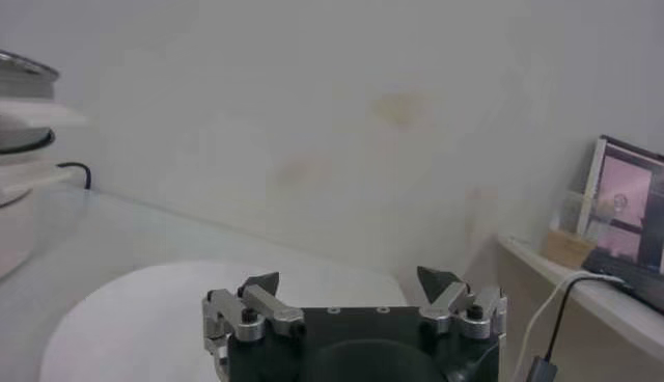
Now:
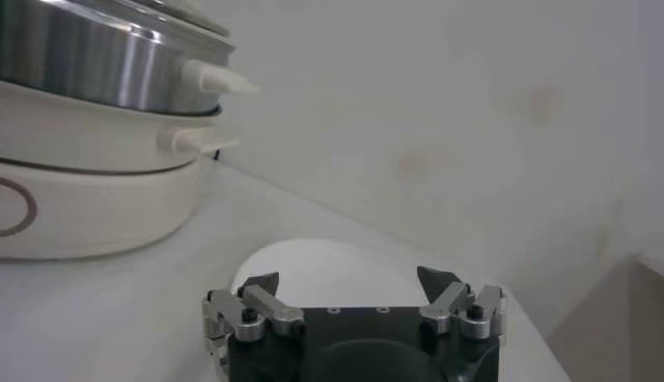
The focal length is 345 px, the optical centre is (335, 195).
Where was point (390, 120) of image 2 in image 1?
[266, 133]
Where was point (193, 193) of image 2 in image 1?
[30, 229]
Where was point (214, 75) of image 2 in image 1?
[10, 108]
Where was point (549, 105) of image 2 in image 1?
[407, 109]
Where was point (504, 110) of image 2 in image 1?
[370, 116]
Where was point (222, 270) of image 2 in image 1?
[67, 307]
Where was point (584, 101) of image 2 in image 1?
[436, 104]
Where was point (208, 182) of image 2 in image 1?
[72, 212]
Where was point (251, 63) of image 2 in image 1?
[115, 84]
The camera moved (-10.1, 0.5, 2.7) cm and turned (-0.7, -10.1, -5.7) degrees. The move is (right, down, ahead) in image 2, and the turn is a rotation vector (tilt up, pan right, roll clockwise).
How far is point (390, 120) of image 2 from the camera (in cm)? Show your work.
In image 1: (266, 133)
Lens distortion: small
With the camera's turn undone = (266, 133) rotated by (0.7, 10.1, 5.7) degrees = (334, 126)
Shift in x = 334 - 390 = -56 px
Pixels from centre = 334 - 335 = -1 px
Depth = (focal length * move right - pixels from centre * move ahead) / shift = (345 * (-10.1) - (-1) * 2.7) / (-56) = (-3484.5 - (-2.7)) / (-56) = -3481.8 / (-56) = 62.2 cm
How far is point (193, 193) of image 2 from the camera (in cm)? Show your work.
In image 1: (30, 229)
Lens distortion: small
With the camera's turn undone = (30, 229) rotated by (0.7, 10.1, 5.7) degrees = (123, 197)
Shift in x = 123 - 193 = -70 px
Pixels from centre = 123 - 335 = -212 px
Depth = (focal length * move right - pixels from centre * move ahead) / shift = (345 * (-10.1) - (-212) * 2.7) / (-70) = (-3484.5 - (-572.4)) / (-70) = -2912.1 / (-70) = 41.6 cm
